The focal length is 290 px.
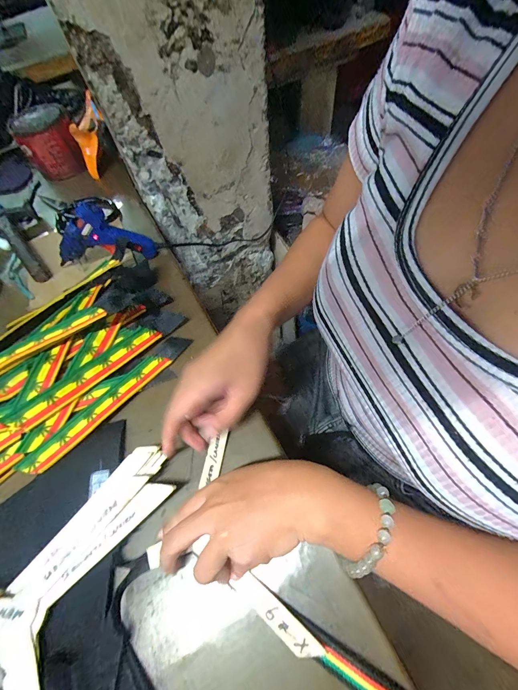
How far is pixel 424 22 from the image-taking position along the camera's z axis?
167 mm

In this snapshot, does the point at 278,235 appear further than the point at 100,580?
Yes

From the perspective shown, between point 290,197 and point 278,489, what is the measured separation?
2.210 ft

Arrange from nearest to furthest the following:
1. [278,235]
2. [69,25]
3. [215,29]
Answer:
1. [69,25]
2. [215,29]
3. [278,235]

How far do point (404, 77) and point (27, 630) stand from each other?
1.584 feet

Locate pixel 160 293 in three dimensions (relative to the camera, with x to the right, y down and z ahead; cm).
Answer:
(-13.3, -7.0, 38.9)

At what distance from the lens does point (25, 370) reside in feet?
1.05

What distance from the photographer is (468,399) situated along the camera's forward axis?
15.1 centimetres

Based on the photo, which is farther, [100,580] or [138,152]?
[138,152]

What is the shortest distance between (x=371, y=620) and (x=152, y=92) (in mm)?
565

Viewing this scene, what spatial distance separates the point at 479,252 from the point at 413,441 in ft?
0.37

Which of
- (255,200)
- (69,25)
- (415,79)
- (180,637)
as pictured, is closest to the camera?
(415,79)

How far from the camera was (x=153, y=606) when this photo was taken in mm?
246

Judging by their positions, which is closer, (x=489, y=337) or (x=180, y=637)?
(x=489, y=337)

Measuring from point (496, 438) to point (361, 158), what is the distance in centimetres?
24.4

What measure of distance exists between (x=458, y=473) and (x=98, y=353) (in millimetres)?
357

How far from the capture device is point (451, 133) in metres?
0.15

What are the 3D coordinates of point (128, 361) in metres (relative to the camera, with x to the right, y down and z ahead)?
(-0.157, 0.020, 0.348)

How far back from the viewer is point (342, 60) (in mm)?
795

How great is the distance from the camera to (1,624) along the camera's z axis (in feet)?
0.74

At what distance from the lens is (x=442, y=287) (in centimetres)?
16.0

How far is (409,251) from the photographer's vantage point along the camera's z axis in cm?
17.3

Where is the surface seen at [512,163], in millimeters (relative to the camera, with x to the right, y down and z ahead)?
(115, -82, 131)
